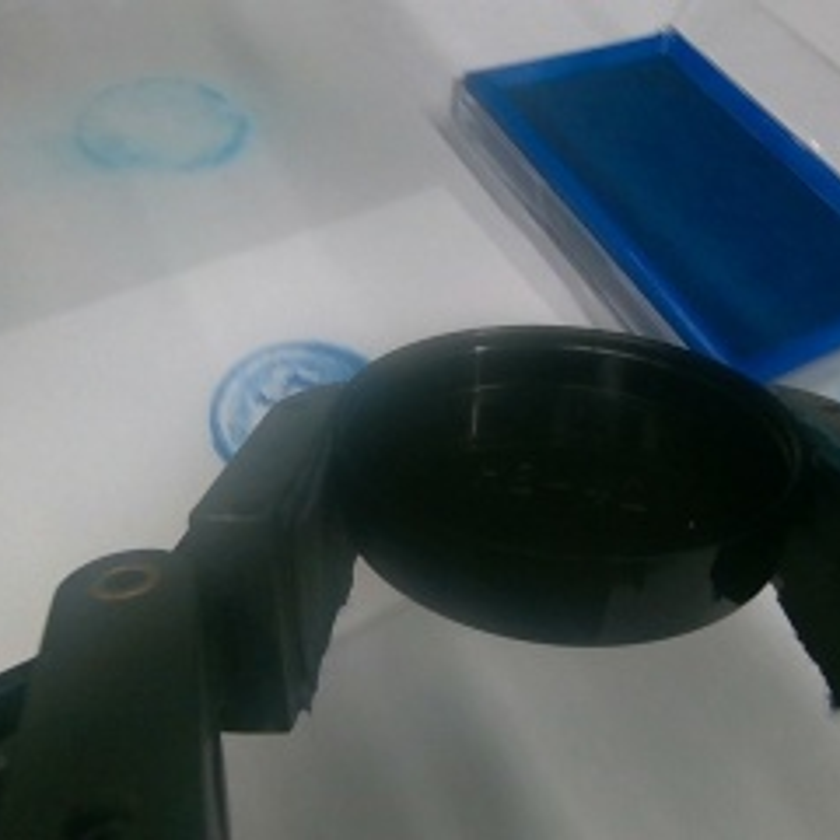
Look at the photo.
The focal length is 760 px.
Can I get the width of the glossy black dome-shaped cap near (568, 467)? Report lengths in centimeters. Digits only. 5.0
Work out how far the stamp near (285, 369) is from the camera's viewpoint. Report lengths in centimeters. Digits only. 18.2
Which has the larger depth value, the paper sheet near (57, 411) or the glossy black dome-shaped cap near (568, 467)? paper sheet
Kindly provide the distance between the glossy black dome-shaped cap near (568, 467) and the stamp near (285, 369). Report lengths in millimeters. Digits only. 107
